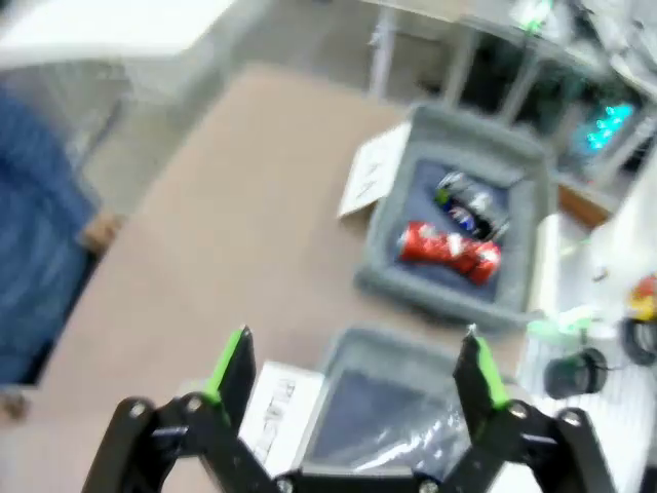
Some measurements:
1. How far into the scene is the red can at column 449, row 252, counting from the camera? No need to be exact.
48 cm
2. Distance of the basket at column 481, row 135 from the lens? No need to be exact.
51 cm
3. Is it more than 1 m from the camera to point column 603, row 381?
no
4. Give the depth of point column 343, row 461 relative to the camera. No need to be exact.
39 cm
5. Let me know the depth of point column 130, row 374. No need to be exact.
42 cm
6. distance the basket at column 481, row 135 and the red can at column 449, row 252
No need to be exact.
20 cm
